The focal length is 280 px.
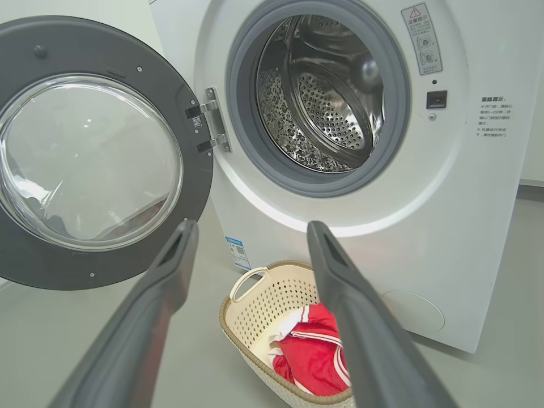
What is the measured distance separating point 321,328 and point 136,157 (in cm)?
45.8

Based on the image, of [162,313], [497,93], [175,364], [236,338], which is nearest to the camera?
[162,313]

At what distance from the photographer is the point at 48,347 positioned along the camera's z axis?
2.305ft

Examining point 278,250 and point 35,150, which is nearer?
point 35,150

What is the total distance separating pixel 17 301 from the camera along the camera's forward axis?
918 mm

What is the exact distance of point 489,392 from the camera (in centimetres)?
46.2

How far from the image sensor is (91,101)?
16.05 inches

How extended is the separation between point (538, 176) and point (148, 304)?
1.087 m

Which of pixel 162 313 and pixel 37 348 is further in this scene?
pixel 37 348

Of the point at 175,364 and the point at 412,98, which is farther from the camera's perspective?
the point at 175,364

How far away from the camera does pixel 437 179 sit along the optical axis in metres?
0.408

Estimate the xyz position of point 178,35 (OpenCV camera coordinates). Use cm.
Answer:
(-16.7, -30.0, 49.9)

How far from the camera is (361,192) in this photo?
49.4cm

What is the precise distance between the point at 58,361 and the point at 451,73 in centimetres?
101.7

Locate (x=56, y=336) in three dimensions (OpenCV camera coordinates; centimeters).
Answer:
(-64.8, 39.9, 73.5)

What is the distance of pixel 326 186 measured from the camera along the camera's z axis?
1.717ft

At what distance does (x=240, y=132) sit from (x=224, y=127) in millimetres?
41

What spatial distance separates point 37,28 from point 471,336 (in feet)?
2.702

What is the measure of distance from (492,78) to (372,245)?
0.283m

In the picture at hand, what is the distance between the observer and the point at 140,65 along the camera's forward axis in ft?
1.501

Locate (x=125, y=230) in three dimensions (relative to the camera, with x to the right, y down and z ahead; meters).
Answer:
(-0.270, 0.048, 0.483)

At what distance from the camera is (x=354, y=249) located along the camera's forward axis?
53.1 centimetres

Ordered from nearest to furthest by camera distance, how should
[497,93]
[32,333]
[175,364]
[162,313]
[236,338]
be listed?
1. [162,313]
2. [497,93]
3. [236,338]
4. [175,364]
5. [32,333]
